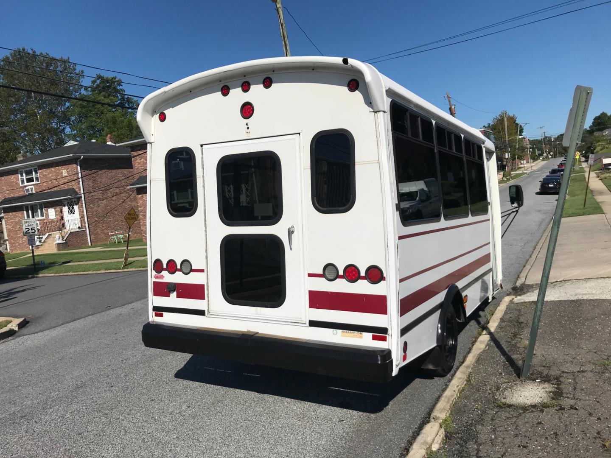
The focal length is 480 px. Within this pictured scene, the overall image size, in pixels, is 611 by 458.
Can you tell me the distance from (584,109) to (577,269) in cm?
654

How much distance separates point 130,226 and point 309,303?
49.5 feet

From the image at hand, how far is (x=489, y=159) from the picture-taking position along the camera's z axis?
7.65m

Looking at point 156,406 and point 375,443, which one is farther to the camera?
point 156,406

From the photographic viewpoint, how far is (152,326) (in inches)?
183

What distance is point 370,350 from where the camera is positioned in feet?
11.9

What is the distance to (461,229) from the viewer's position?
5414 mm

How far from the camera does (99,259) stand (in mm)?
22438

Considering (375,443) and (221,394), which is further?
(221,394)

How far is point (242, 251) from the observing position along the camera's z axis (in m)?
4.31

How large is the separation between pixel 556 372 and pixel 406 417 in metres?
1.70

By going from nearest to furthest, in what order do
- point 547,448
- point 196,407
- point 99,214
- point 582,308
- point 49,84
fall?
point 547,448
point 196,407
point 582,308
point 99,214
point 49,84

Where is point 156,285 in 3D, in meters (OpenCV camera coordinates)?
(-1.48, 0.56, 4.75)

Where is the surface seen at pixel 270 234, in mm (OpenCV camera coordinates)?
(-305, 46, 4156)

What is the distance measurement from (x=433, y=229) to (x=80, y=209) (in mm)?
34064

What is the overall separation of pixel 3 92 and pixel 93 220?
34676 mm

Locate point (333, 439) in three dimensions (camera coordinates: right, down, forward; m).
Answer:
(0.22, 1.68, 3.81)

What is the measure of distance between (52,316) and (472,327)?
8033 millimetres

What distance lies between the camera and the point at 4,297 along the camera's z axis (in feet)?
44.4

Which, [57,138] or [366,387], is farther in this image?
[57,138]

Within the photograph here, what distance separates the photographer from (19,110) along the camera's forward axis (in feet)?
196

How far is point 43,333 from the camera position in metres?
8.20

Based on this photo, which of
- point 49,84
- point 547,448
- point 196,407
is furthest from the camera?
point 49,84
